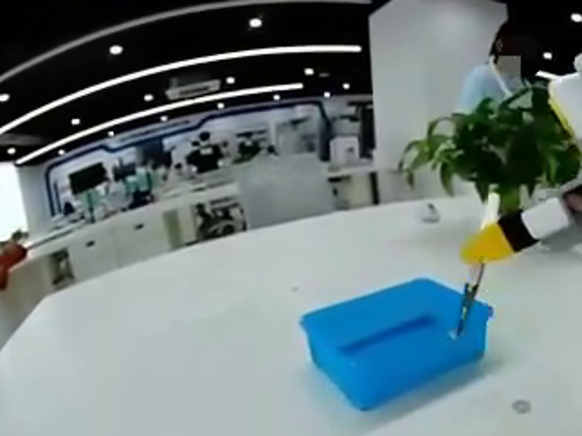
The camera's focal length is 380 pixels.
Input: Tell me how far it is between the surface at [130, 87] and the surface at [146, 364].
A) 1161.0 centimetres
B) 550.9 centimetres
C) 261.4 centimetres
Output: B
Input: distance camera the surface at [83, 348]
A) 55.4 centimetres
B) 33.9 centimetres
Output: A
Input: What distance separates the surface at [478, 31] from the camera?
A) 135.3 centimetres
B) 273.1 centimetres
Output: B
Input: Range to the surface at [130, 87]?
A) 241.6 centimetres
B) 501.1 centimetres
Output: B
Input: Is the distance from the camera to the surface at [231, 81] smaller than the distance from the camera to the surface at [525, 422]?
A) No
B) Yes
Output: A
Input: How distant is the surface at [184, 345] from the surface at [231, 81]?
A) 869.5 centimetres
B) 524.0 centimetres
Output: B
